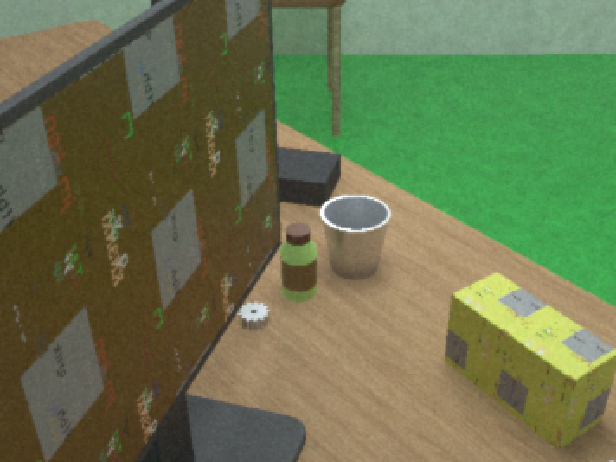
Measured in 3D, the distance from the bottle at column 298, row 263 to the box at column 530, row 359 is 30.8cm.
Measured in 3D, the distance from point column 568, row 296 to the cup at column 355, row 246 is 27.3cm.
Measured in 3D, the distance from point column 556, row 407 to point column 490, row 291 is 14.4cm.
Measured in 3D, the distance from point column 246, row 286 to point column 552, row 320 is 30.9cm.
